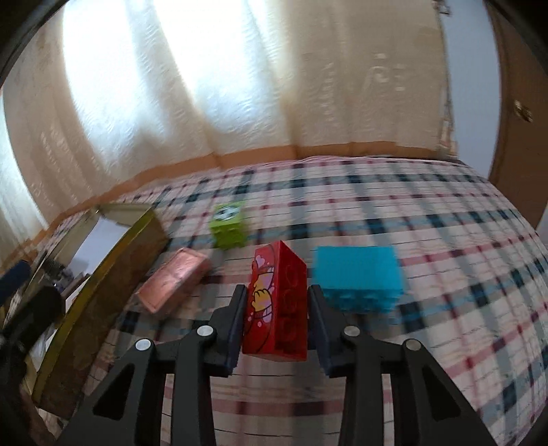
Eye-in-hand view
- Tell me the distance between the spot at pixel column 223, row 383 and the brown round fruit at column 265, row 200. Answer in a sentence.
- This image doesn't seem to have a brown round fruit in it.
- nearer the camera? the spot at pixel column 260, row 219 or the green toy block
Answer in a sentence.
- The green toy block is nearer.
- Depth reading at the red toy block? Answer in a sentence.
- It's 9.6 cm away.
